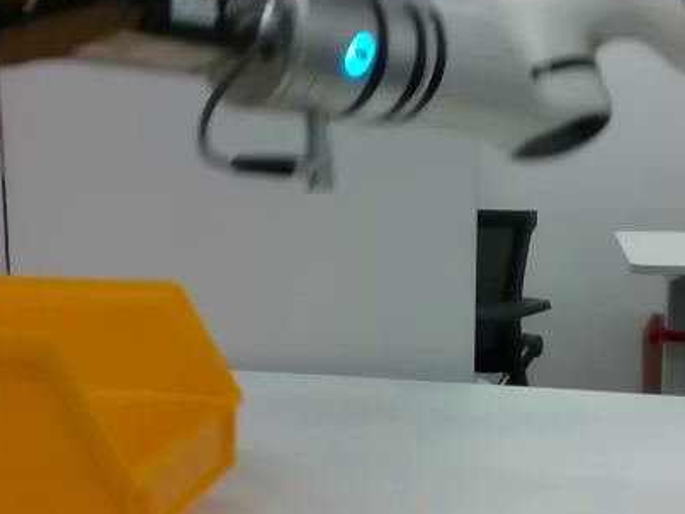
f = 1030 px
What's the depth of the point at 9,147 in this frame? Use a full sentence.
The range from the camera to the point at 9,147 is 880mm.
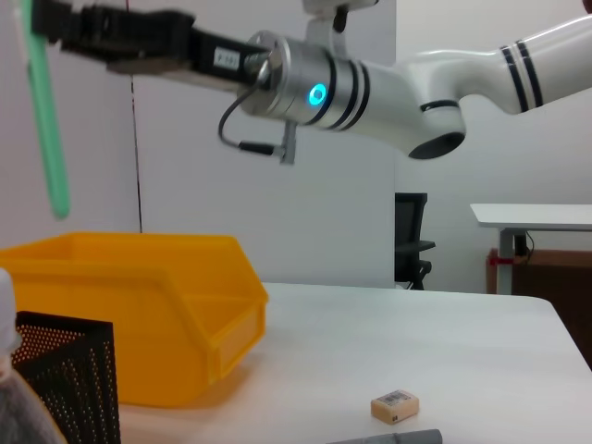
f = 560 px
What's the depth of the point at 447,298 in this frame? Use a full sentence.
The range from the camera to the point at 447,298 is 753mm.
